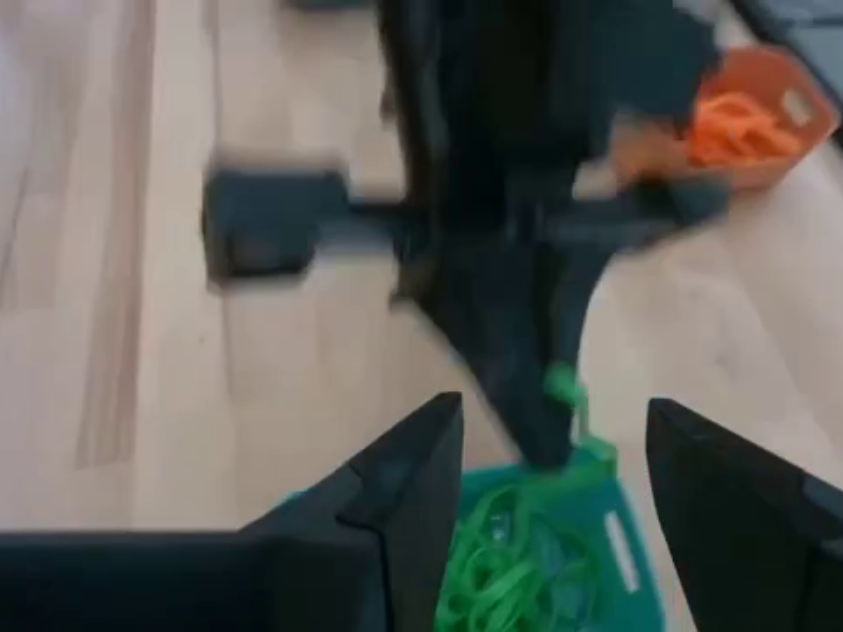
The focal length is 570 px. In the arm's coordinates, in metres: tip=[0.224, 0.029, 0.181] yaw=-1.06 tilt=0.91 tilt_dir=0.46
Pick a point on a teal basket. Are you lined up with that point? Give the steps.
Teal basket: at (587, 509)
Going straight down, the gripper lands at: (507, 558)
Error right in the picture ≈ 0.039 m
Error up in the picture ≈ 0.022 m
Picture right, in the arm's axes = (cos(yaw), sin(yaw)) = (cos(-1.06), sin(-1.06)) = (0.489, -0.872)
Picture up, in the arm's axes = (-sin(yaw), cos(yaw)) = (0.872, 0.489)
Move = error right × picture right + error up × picture up = 0.039 × (0.489, -0.872) + 0.022 × (0.872, 0.489) = (0.038, -0.023) m
Target = tip + move = (0.224, 0.029) + (0.038, -0.023) = (0.262, 0.006) m
Length of the move = √(0.038² + (-0.023)²) = 0.044 m
Lined up (within 0.02 m)? 0.044 ≥ 0.02, so no
